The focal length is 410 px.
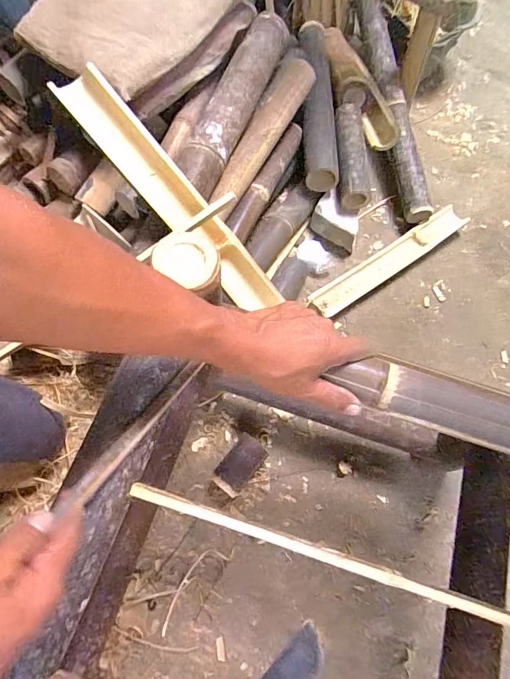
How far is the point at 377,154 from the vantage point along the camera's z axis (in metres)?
0.94

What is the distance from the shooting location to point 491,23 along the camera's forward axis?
4.049 feet

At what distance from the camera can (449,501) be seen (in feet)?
2.51

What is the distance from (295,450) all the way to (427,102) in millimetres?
1004

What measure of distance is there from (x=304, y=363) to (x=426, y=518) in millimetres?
554

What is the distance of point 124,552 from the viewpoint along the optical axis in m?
0.51

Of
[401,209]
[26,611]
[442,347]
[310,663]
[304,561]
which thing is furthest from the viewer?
[401,209]

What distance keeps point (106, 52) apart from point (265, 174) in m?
0.36

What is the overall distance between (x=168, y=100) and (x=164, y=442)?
2.187 feet

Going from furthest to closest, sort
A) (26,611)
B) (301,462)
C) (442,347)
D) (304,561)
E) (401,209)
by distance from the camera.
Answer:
(401,209)
(442,347)
(301,462)
(304,561)
(26,611)

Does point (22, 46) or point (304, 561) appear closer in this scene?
point (304, 561)

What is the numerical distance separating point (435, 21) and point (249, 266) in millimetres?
744

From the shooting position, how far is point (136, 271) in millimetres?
294

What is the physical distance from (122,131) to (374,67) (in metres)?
0.67

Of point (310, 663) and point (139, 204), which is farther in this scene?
point (139, 204)

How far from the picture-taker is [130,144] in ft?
2.31

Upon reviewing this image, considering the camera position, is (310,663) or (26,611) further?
(310,663)

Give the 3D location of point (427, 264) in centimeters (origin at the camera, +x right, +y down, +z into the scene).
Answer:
(39.6, -17.3, 94.7)

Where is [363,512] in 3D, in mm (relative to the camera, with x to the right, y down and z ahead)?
(200, 321, 763)

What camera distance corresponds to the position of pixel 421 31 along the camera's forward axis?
0.97 m

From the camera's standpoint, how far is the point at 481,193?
40.24 inches

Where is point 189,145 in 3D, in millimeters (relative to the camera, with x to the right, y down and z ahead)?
(-124, -365, 778)

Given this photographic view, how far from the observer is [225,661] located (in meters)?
0.68
